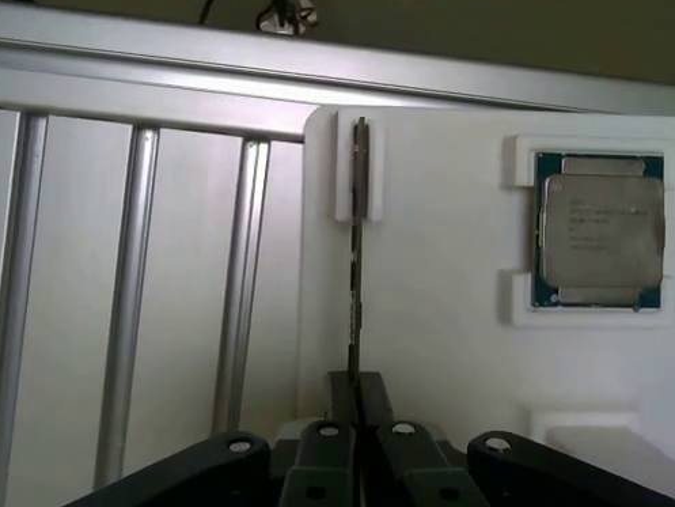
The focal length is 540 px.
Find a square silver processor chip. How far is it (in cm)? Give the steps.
Position in the image: (602, 222)
Edge pixels: (541, 231), (663, 231)
Apparent size = 663 − 541 = 122 px
Actual size ≈ 4.1 cm
Distance from the camera = focal length × actual size / apparent size = 540 × 4.1 / 122 = 18.1 cm
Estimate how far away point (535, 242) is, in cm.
17.6
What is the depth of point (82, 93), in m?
0.188
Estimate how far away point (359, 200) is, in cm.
16.6
